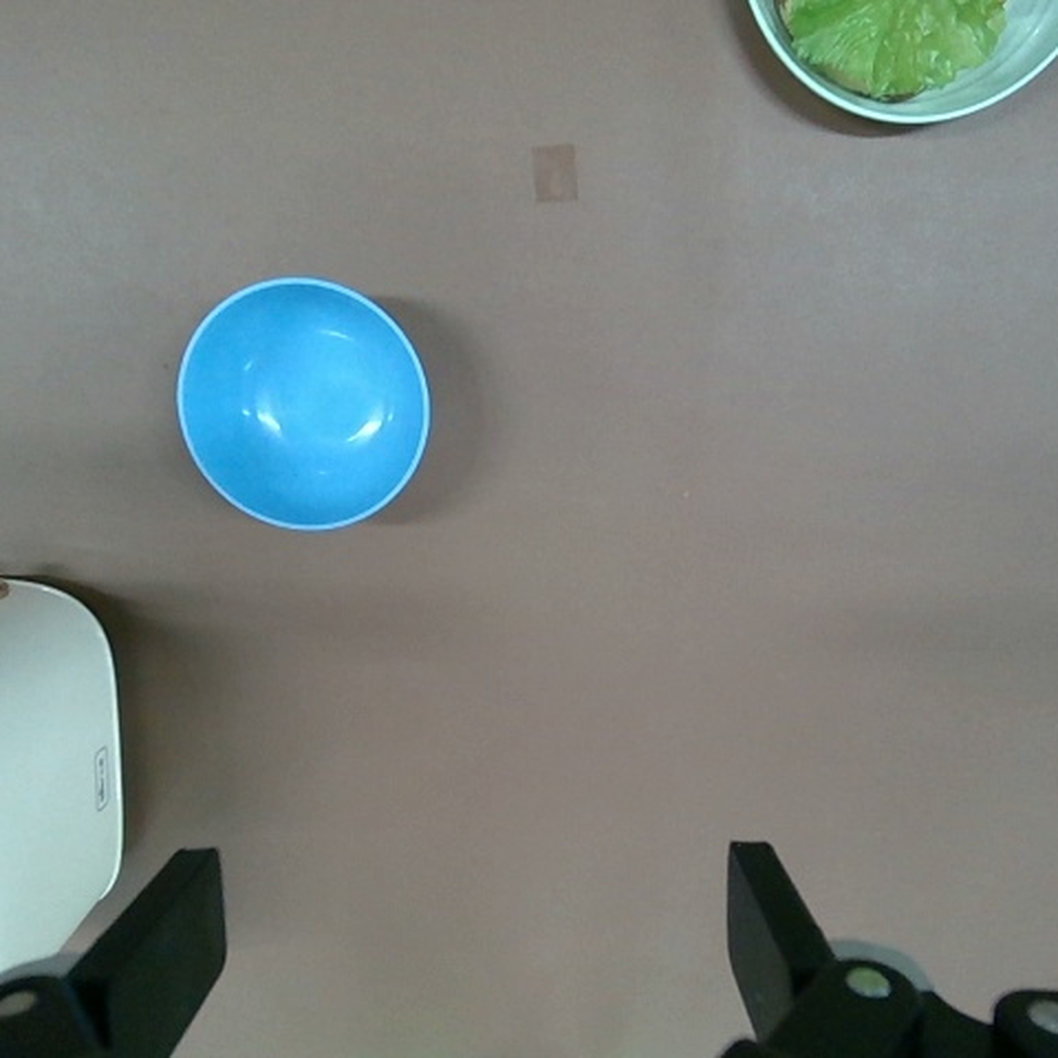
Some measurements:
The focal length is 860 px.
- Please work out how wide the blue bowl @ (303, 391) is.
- 13.5 cm
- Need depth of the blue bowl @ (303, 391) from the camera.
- 49.5 cm
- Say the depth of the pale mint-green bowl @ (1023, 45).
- 45.6 cm
